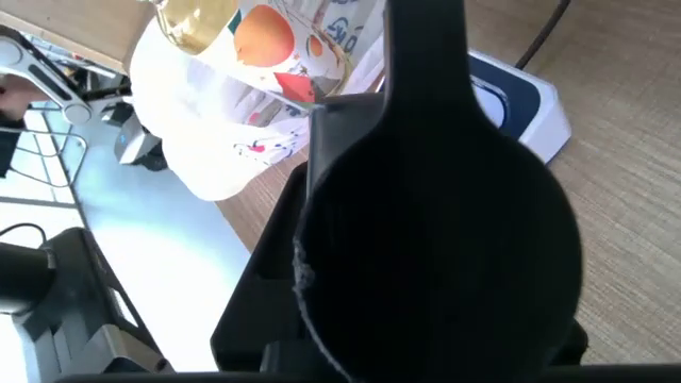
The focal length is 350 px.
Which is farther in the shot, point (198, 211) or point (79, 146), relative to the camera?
point (79, 146)

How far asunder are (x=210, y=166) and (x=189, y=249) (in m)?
1.340

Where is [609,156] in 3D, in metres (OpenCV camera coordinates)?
(0.143, -0.017, 0.184)

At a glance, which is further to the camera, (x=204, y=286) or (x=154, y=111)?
(x=204, y=286)

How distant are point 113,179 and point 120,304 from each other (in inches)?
77.67

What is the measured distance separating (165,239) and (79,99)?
73.1cm

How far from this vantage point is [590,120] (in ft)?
0.629

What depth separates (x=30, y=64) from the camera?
4.517 ft

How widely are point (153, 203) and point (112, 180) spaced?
1.795 feet

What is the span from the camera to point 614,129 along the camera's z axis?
18.5 centimetres

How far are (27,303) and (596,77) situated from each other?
2.092 ft

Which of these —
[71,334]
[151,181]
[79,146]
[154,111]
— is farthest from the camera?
[79,146]

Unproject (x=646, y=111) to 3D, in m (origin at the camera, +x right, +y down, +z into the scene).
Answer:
(0.158, -0.041, 0.179)

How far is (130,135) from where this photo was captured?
1.632 metres

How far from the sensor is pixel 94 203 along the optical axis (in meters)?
2.155

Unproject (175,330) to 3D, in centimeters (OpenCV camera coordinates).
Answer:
(-69.9, 59.5, 145.7)

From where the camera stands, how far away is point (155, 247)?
1.666m

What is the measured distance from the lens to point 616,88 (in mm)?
187

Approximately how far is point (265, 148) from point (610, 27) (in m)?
0.245

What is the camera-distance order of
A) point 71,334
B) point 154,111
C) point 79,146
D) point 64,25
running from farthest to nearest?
1. point 79,146
2. point 64,25
3. point 71,334
4. point 154,111

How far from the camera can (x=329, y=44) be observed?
0.276 metres

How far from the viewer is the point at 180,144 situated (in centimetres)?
32.7

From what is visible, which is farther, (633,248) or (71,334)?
(71,334)
